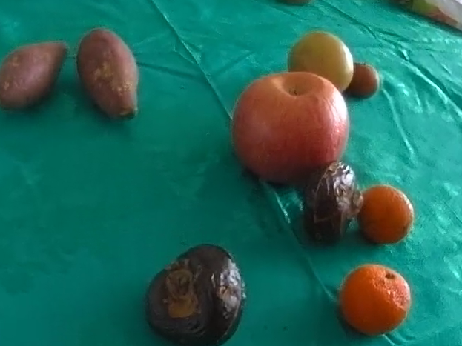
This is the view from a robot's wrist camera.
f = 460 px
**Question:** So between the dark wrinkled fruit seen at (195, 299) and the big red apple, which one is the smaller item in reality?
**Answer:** The dark wrinkled fruit

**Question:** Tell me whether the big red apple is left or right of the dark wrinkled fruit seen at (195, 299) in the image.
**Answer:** Right

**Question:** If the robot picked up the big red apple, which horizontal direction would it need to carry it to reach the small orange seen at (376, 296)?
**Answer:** Right

